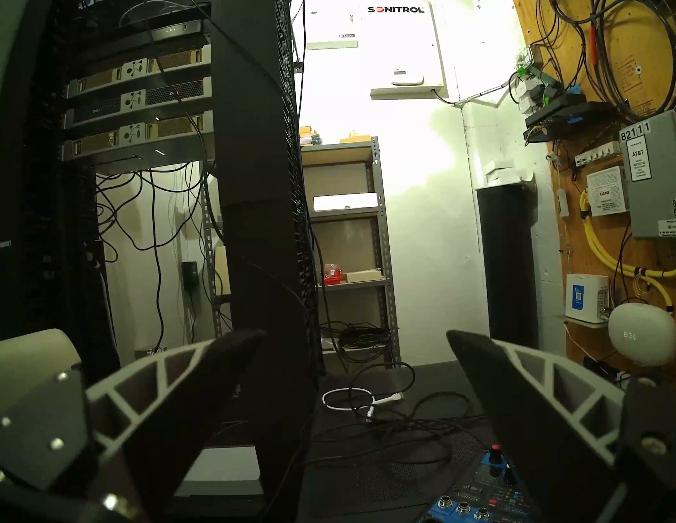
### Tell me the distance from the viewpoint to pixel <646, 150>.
I'd say 73.5 centimeters.

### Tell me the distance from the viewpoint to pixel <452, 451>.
I'd say 38.7 centimeters.

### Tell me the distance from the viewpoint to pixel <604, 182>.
I'd say 102.0 centimeters.

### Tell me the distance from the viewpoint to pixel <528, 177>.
I'd say 159.3 centimeters.

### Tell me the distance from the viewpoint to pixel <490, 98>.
I'd say 180.8 centimeters.

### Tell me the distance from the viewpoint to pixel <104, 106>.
I'd say 70.0 centimeters.

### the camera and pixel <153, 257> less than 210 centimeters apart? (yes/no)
yes

